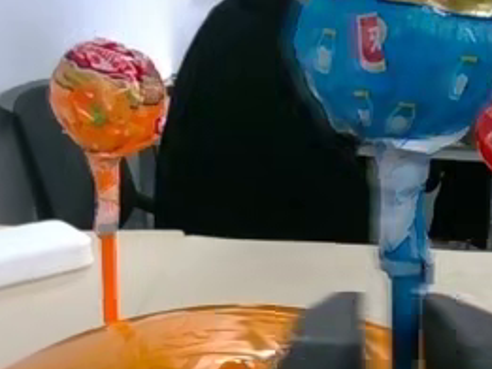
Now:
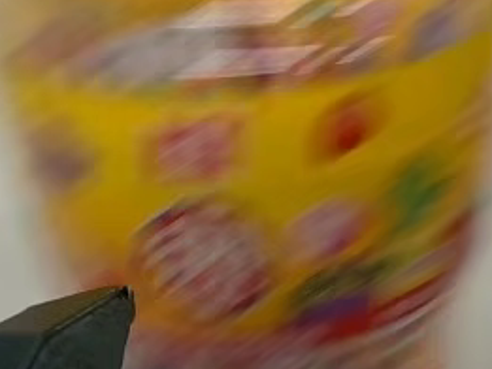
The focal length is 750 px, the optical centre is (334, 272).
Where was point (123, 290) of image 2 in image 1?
on the gripper
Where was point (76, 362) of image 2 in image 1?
on the gripper
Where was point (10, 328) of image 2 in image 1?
on the gripper
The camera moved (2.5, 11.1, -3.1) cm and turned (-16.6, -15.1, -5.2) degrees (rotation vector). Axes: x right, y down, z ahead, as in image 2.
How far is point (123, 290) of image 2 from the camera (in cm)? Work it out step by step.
In image 1: it moves with the camera, so can't triangulate
Estimated depth ≈ 10.3 cm
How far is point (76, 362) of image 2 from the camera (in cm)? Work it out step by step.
In image 1: it moves with the camera, so can't triangulate
Estimated depth ≈ 8.1 cm
